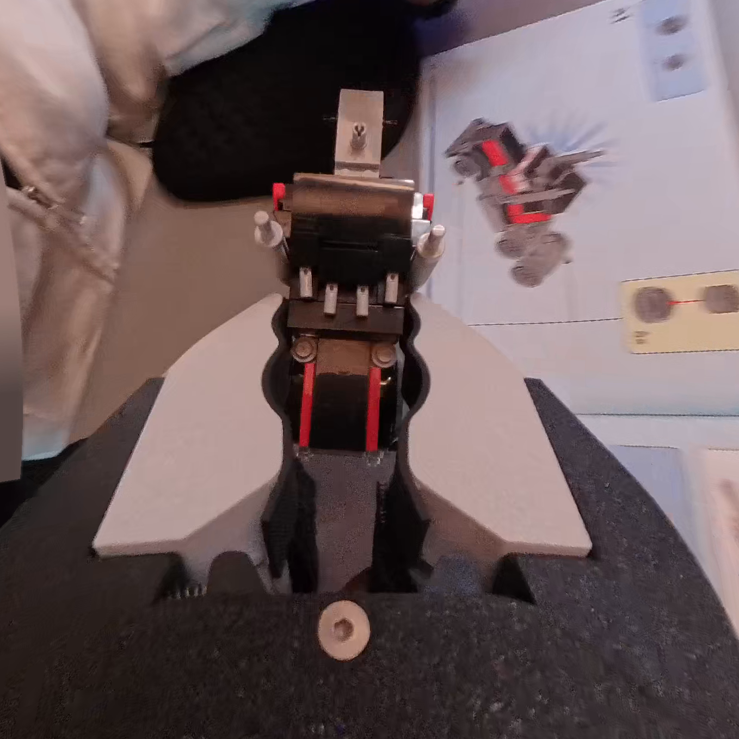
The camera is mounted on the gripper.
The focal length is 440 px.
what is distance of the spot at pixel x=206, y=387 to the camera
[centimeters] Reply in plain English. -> From where the picture was taken, the spot at pixel x=206, y=387 is about 9.0 cm away.
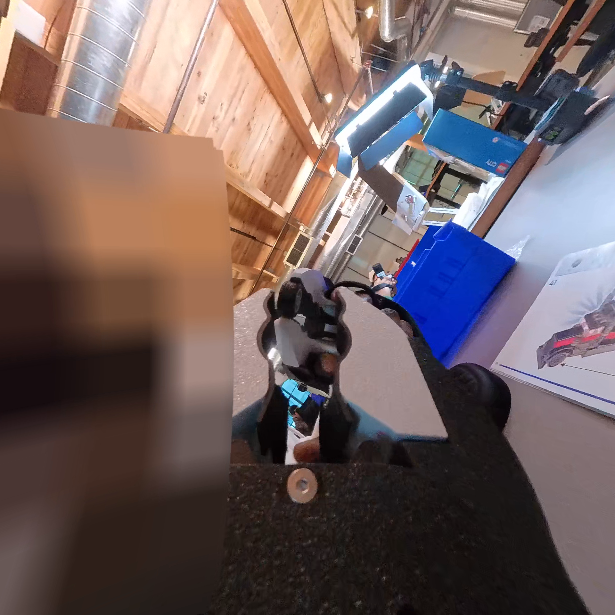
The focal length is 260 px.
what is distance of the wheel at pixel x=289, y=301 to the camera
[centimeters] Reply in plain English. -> From where the picture was taken, the wheel at pixel x=289, y=301 is about 14.1 cm away.
